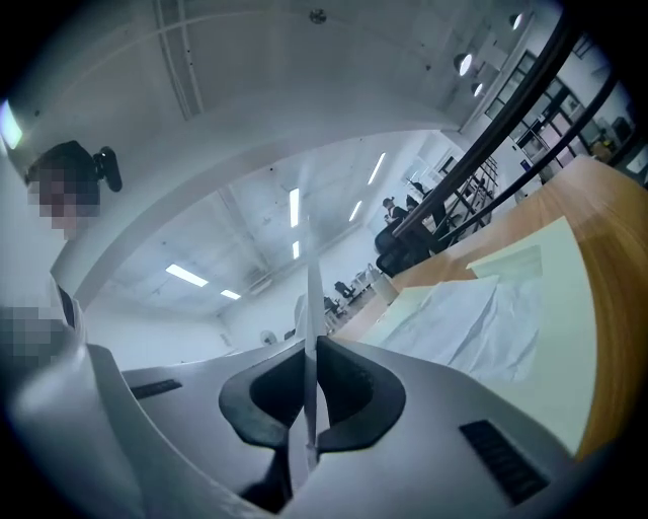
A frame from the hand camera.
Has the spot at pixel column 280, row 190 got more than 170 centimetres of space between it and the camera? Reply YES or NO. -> YES
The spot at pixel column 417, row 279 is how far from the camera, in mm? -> Approximately 656 millimetres
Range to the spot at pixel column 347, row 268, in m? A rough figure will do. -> Approximately 5.65 metres
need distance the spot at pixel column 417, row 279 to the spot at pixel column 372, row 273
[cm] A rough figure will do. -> Approximately 22 centimetres
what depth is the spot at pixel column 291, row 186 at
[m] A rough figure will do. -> Approximately 3.31 metres
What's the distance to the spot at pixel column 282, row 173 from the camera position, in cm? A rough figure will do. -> Approximately 294 centimetres
